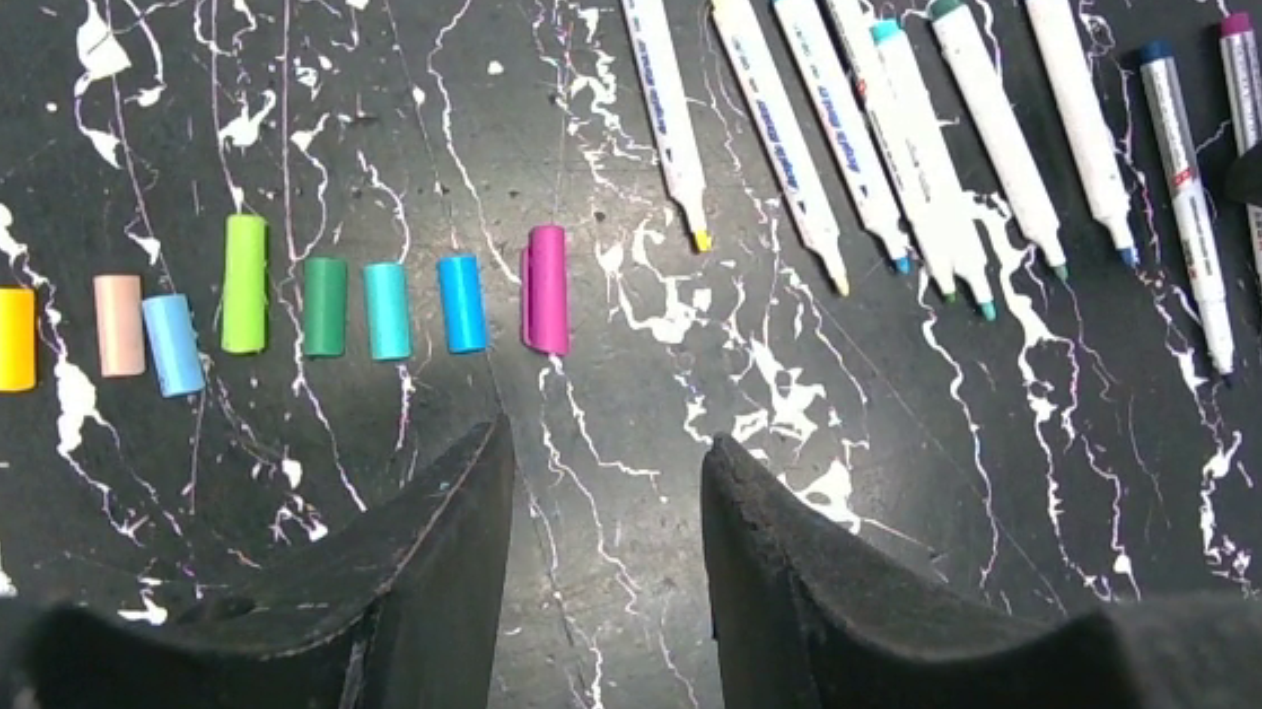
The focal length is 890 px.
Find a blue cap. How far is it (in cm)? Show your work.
Location: (461, 296)
Opposite edges: (456, 255), (468, 351)
Size in the image = √((468 - 456)² + (351 - 255)²) = 97 px
Real size ≈ 3.1 cm
Depth = focal length × real size / size in the image = 890 × 3.1 / 97 = 28.4 cm
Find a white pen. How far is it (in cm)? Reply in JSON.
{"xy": [732, 12], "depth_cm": 29.8}
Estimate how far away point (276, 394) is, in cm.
28.1
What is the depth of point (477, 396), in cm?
29.2
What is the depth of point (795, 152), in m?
0.300
